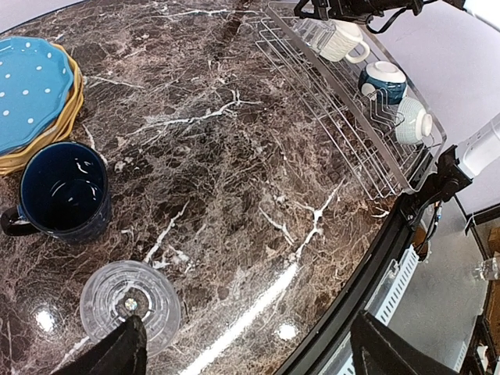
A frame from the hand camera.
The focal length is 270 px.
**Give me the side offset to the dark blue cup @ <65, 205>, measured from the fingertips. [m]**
0.21 to the left

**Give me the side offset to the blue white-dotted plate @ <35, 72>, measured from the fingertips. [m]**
0.27 to the left

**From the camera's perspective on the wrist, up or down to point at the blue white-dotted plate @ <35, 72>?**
up

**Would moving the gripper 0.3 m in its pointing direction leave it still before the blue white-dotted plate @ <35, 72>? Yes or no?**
no

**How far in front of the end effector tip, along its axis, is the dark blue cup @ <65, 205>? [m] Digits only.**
0.17

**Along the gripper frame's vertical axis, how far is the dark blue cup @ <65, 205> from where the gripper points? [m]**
0.04 down

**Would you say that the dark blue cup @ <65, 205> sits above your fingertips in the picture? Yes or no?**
yes

